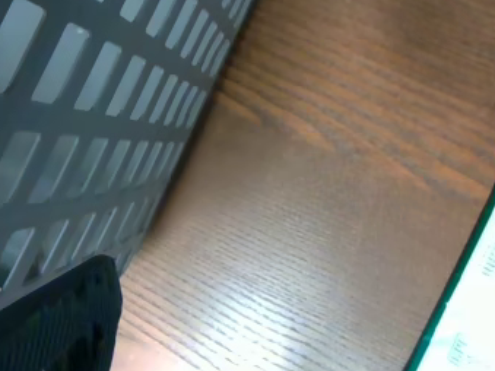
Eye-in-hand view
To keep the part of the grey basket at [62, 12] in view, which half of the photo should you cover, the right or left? right
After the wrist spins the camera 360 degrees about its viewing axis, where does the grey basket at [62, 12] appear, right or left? left
